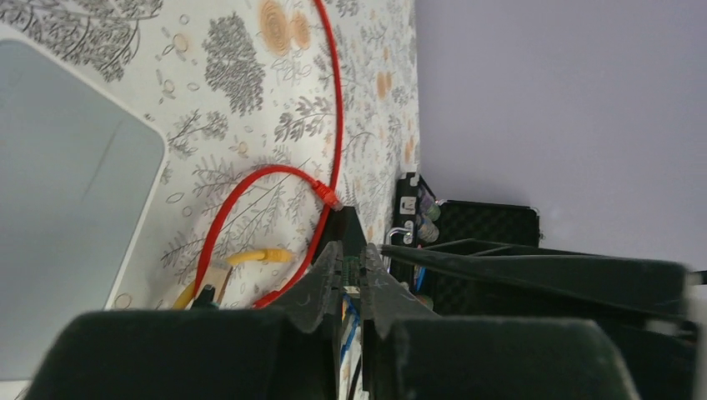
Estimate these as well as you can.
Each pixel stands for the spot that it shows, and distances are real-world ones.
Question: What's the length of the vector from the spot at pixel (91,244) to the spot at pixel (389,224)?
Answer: Looks like 46.9 cm.

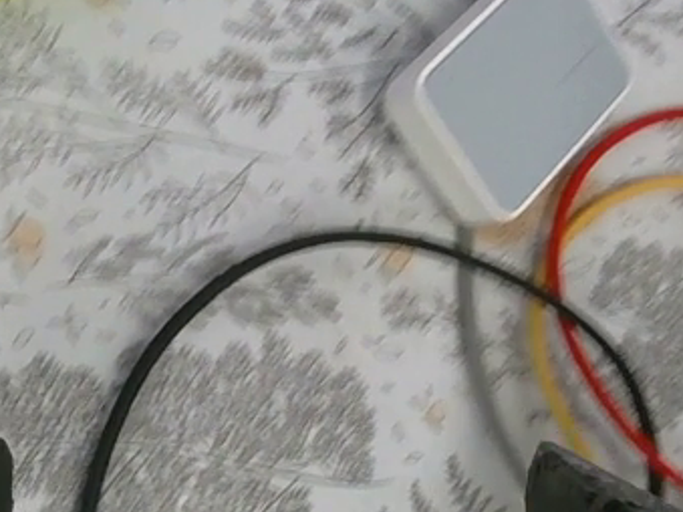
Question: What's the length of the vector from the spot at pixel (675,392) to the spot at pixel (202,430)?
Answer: Looks like 21.8 cm.

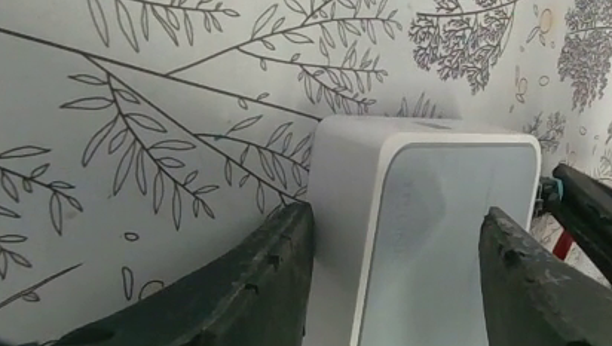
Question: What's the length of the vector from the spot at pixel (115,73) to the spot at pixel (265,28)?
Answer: Looks like 3.4 cm.

